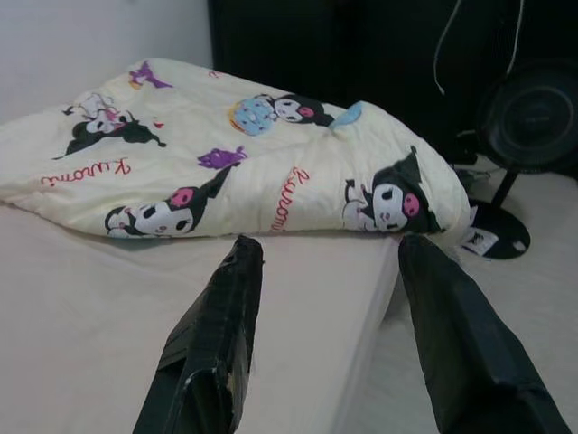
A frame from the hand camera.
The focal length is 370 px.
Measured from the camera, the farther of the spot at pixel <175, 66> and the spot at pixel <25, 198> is the spot at pixel <175, 66>.
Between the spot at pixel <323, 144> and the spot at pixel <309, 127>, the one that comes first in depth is the spot at pixel <323, 144>.
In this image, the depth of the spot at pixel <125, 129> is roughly 80.8cm.
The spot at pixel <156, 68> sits 100.7cm from the camera.
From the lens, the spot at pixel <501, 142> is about 116.6cm away.
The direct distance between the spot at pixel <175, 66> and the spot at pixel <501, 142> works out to 101.6cm.
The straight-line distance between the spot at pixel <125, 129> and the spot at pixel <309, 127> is 41.3cm.
